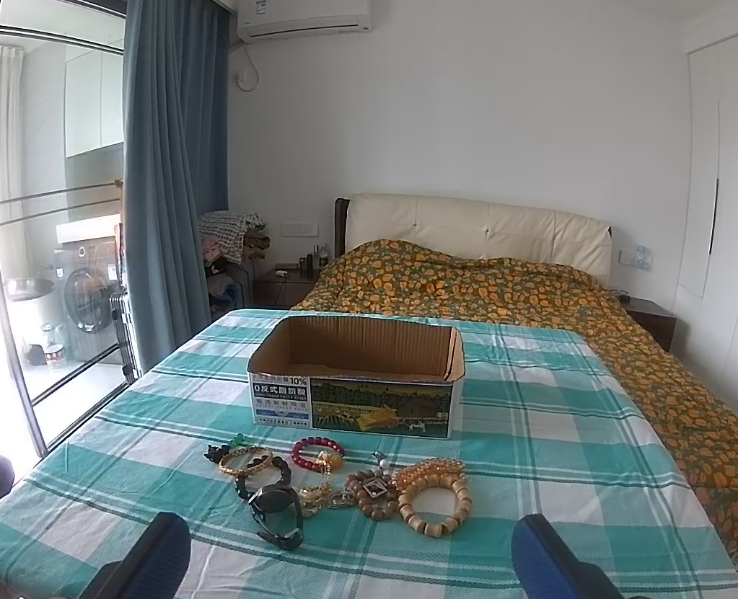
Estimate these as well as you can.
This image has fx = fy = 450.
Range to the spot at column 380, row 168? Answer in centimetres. Roughly 274.7cm.
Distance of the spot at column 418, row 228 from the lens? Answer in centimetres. About 262.9cm from the camera.
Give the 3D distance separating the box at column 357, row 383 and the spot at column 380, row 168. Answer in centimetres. Straight line: 239.4cm.
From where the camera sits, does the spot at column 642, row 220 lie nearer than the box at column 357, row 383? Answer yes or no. No.
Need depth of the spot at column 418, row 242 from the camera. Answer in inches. The spot at column 418, row 242 sits about 103.5in away.
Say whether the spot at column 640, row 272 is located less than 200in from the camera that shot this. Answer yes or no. Yes.
